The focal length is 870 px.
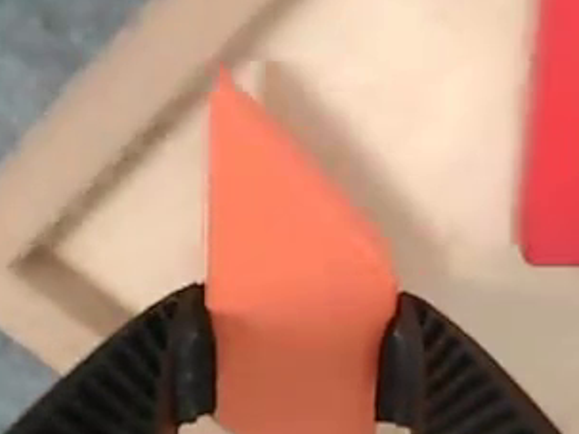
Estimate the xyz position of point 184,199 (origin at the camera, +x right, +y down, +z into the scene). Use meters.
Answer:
(-0.016, -0.003, 0.129)

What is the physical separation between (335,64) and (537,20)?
2.8 centimetres

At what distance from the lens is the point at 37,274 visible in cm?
13.1

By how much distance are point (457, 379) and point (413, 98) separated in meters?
0.04

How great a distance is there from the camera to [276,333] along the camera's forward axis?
0.394 ft

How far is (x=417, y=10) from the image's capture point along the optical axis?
0.376ft

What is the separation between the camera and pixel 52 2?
118mm

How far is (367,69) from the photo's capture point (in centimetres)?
11.9

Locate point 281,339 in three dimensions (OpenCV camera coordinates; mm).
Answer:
(-1, 17, 120)

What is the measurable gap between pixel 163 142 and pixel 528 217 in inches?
2.11

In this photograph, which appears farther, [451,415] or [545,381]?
[545,381]

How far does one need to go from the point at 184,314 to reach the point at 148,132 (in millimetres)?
26

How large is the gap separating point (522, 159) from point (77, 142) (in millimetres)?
62

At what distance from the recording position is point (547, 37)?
112mm

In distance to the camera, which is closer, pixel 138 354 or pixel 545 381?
pixel 138 354

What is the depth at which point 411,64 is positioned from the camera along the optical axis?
11.8 centimetres

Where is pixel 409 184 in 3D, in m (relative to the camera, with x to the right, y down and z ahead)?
(0.018, -0.005, 0.127)

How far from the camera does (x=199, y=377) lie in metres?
0.11

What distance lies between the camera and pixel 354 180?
0.415 feet

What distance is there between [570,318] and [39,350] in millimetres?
83

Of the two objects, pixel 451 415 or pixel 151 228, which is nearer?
pixel 451 415
